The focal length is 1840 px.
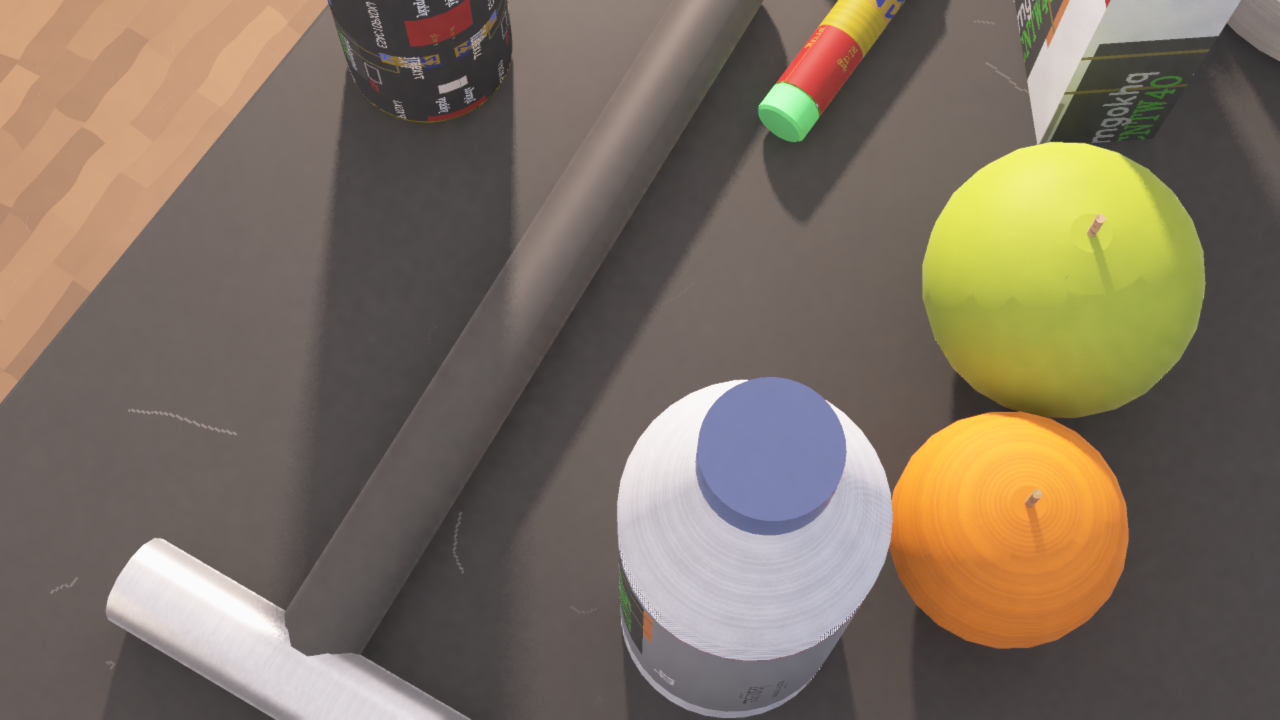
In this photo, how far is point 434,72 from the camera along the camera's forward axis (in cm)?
55.0

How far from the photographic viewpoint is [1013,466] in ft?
1.61

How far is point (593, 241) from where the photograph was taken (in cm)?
55.0

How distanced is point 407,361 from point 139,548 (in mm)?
96

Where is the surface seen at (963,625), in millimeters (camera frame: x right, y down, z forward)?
(88, 72, 499)

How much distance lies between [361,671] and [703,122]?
0.20 meters

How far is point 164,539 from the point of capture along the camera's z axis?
1.783 feet

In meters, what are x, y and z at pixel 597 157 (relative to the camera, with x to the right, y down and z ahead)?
(-0.013, -0.061, 0.555)

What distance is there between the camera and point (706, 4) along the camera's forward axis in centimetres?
57.1

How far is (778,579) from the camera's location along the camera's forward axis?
1.294 ft

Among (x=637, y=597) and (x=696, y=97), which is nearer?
(x=637, y=597)

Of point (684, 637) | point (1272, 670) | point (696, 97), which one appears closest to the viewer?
point (684, 637)

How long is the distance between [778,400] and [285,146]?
26.4cm

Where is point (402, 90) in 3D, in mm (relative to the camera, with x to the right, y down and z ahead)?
(-72, -82, 561)

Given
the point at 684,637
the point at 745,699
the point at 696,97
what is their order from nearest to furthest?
the point at 684,637
the point at 745,699
the point at 696,97

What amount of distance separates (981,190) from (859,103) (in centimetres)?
8.6

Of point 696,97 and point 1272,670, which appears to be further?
point 696,97

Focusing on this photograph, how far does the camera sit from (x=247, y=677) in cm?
50.7

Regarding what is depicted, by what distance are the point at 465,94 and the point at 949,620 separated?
0.714ft

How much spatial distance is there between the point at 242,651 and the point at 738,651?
160 mm

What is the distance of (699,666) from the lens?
45.0 cm

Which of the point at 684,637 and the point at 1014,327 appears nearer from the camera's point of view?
the point at 684,637

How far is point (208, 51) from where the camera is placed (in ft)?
4.87
